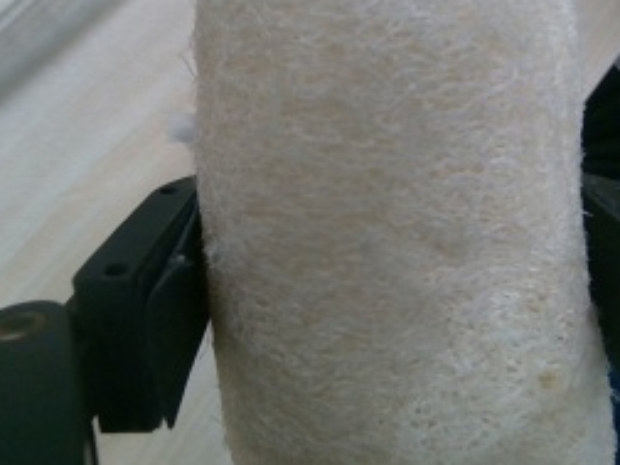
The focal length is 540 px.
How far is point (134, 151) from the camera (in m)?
0.186
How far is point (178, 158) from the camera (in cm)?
19.3
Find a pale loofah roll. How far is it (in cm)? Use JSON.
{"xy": [409, 353], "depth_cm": 6.9}
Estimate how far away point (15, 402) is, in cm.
5.3
